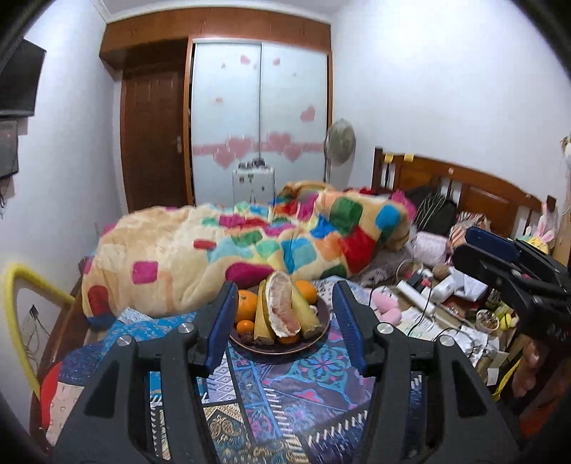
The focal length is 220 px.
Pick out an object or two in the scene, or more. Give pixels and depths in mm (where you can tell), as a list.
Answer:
- plate [323,318]
- patterned cloth [286,393]: 247 mm
- pomelo [282,307]: 333 mm

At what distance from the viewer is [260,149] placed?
6.923 ft

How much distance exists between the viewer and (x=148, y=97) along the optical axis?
1907mm

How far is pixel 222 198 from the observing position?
7.057ft

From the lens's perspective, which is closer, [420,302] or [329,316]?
[329,316]

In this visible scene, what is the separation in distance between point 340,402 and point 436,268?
0.84 meters

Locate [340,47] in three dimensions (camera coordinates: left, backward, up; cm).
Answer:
(-59.9, -172.4, 200.3)

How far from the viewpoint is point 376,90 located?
1.51 meters

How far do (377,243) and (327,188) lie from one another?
555mm

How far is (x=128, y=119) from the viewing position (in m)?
1.91

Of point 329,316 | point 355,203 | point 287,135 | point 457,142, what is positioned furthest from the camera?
point 287,135

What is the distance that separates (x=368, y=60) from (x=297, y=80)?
79.8 centimetres

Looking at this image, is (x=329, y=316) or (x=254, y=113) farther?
(x=254, y=113)

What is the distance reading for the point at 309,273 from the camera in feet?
2.25

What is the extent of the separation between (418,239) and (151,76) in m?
3.13

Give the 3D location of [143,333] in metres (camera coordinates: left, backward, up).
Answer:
(0.280, -0.329, -0.203)

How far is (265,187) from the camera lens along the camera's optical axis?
6.129 ft

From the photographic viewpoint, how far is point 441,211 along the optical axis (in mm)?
980
